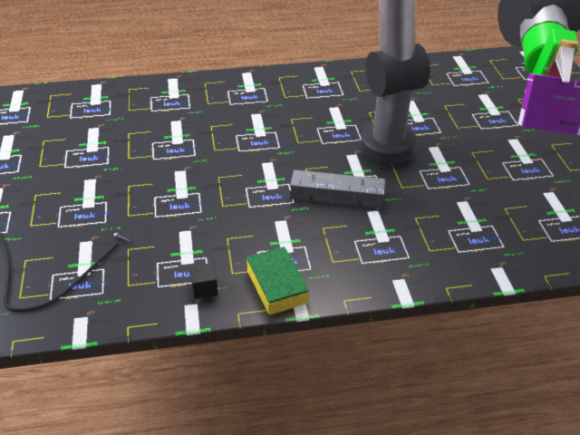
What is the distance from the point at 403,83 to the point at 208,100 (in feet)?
1.629

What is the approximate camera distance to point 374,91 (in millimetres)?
1370

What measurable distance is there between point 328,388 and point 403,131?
71.2 cm

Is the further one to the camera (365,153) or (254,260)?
(365,153)

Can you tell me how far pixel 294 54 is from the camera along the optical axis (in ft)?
9.856

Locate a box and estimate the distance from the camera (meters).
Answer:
(337, 188), 1.336 meters

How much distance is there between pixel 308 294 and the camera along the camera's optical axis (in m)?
1.188

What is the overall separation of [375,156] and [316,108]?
0.758 feet

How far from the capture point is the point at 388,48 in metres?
1.314

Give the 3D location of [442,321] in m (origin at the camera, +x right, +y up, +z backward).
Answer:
(0.422, -0.287, -1.942)

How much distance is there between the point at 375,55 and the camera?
4.359 feet

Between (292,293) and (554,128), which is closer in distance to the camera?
(554,128)

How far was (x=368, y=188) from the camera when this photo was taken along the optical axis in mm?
1337

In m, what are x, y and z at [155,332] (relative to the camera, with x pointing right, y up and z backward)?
(-0.216, -0.184, -1.127)

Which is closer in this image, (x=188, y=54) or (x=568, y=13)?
(x=568, y=13)

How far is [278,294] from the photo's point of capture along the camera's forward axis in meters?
1.142

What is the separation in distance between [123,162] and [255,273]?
0.445 metres

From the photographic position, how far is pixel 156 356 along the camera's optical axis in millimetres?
1846
